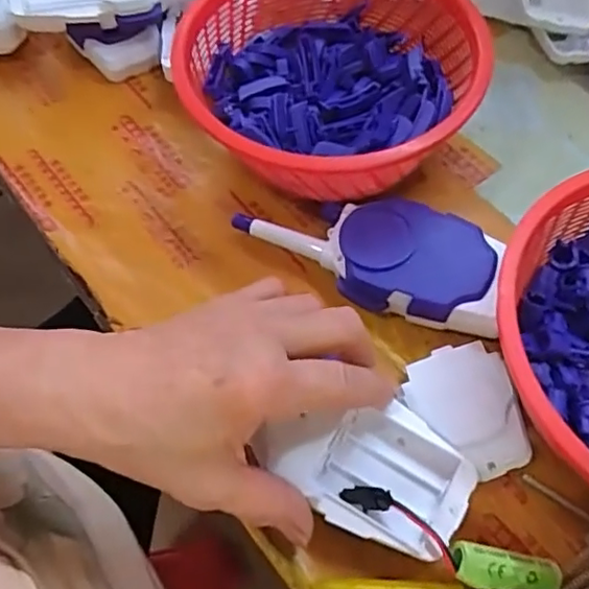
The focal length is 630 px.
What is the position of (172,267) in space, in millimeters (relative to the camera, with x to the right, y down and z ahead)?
(-73, -17, 385)

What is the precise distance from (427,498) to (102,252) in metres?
0.235

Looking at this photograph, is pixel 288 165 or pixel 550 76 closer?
pixel 288 165

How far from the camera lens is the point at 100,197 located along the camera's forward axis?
1.355ft

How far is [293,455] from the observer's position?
30.0cm

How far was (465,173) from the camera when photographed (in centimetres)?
41.0

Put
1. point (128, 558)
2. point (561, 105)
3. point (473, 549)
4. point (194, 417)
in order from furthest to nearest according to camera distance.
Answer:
point (561, 105) > point (128, 558) > point (473, 549) > point (194, 417)

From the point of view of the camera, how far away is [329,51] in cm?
41.5

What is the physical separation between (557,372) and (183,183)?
0.836 ft

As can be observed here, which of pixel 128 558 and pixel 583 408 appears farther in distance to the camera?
pixel 128 558

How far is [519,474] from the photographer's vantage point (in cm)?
32.0

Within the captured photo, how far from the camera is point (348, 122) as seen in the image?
0.391 metres

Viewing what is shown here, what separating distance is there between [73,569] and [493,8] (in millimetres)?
454

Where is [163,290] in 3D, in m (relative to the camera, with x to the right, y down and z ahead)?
(-0.076, -0.003, 0.376)

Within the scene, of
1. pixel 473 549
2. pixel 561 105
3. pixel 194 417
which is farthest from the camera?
pixel 561 105

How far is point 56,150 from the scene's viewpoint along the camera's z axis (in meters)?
0.426

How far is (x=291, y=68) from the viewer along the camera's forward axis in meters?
0.410

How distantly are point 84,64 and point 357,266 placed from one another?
0.273 metres

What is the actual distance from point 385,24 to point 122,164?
0.206 meters

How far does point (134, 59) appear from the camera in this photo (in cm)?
44.9

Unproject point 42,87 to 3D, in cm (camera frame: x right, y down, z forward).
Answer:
(-18.0, -14.9, 45.4)

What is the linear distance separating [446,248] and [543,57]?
0.689 feet

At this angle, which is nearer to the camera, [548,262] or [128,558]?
[548,262]
